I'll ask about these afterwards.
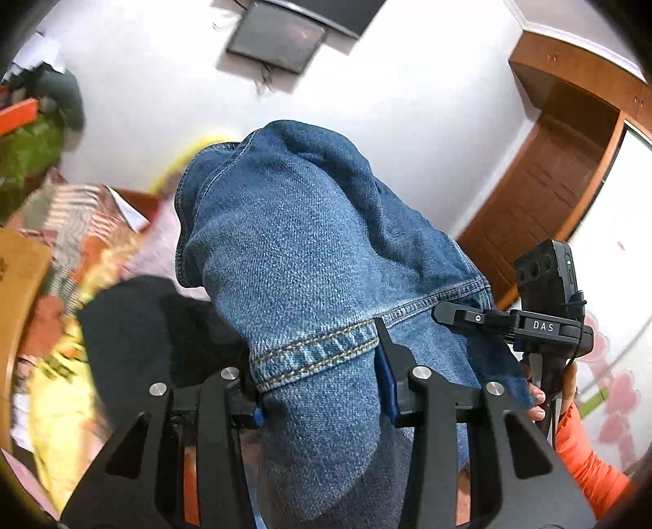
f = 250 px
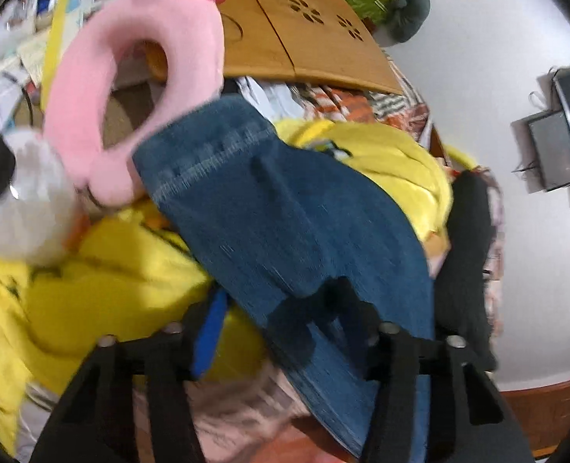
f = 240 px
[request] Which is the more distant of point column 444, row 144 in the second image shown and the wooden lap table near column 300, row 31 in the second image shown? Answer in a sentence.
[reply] That's point column 444, row 144 in the second image shown.
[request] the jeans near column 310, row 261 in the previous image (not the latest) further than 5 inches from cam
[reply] No.
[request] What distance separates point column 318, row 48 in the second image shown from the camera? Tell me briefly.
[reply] About 9.7 inches.
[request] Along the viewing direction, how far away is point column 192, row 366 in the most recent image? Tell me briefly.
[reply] 2.4 inches or so.
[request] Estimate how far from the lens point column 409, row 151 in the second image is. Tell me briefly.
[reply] Somewhere near 6.8 inches.
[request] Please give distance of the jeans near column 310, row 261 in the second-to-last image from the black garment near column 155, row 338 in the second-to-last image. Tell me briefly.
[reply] Roughly 12.4 inches in a straight line.
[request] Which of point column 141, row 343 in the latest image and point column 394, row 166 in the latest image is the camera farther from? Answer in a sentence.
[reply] That's point column 394, row 166 in the latest image.
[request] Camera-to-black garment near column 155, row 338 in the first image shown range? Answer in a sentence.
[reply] That's 11.1 inches.
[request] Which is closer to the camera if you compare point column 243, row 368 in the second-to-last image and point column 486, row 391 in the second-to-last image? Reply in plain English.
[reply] Point column 486, row 391 in the second-to-last image, by the look of it.
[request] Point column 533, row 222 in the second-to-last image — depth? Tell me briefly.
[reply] Looks like 59.5 inches.
